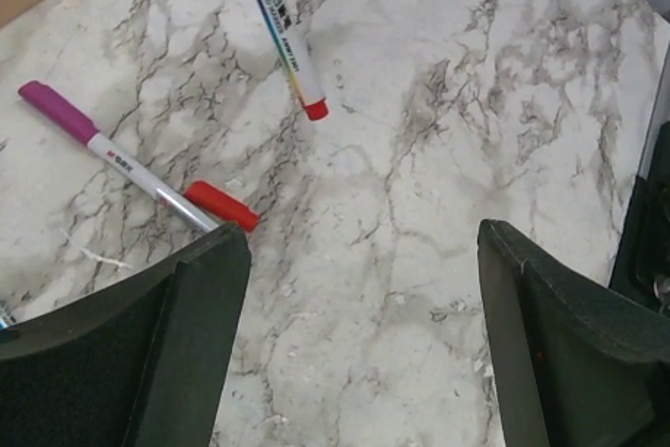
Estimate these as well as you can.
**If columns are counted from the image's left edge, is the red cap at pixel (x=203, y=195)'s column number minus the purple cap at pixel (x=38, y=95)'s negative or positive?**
positive

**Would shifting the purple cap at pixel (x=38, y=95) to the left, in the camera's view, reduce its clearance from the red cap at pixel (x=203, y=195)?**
no

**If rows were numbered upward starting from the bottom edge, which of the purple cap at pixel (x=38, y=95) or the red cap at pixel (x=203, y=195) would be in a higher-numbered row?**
the purple cap

